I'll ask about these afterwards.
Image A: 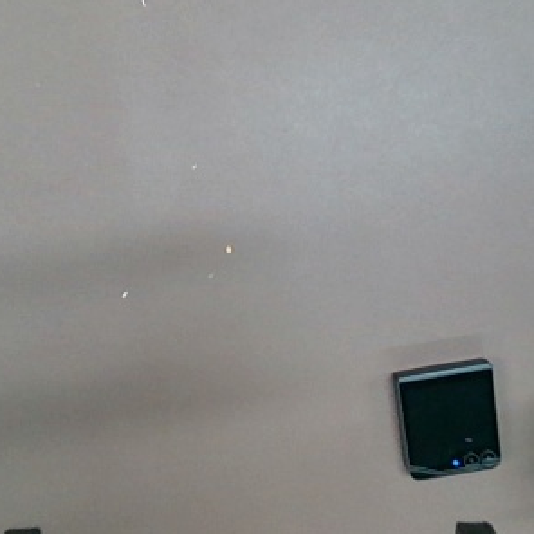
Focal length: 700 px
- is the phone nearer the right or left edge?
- Right.
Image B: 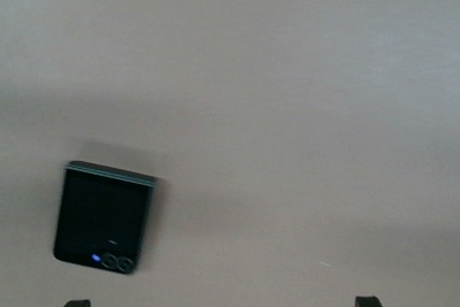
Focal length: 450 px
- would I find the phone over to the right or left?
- Left.
